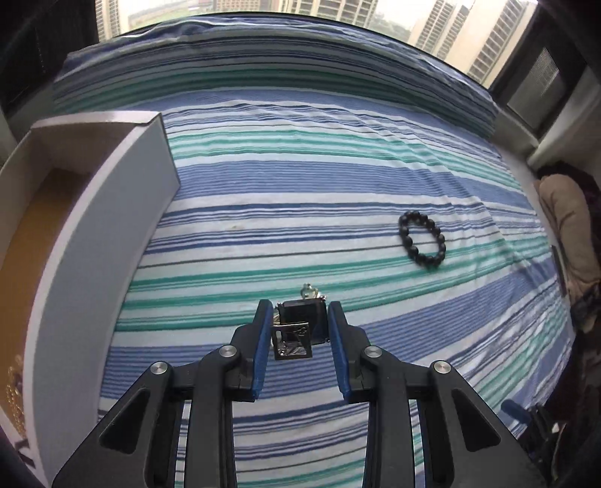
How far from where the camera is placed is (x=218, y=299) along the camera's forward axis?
19.1 centimetres

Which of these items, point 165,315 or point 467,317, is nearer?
point 165,315

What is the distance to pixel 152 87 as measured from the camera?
0.291m

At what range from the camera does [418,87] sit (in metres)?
0.384

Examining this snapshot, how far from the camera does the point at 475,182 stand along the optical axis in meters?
0.352

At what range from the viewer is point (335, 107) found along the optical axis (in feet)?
1.146

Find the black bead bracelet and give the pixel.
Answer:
(423, 244)

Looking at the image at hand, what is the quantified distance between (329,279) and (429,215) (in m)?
0.179

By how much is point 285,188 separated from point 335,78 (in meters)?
0.306

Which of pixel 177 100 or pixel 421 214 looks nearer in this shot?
pixel 421 214

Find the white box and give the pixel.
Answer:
(94,240)

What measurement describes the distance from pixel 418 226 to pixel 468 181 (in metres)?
0.220

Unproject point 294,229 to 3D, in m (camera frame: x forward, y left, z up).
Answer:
(0.233, 0.004, 0.020)

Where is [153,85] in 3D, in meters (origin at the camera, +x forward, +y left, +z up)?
(0.287, 0.270, 0.305)

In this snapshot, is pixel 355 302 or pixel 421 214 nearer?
pixel 355 302

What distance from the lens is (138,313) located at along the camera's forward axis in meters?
0.169

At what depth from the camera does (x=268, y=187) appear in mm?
249

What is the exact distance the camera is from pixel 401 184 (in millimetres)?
294

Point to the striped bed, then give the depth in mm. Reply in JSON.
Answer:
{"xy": [301, 210], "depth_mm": 244}

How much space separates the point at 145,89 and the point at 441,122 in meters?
0.655
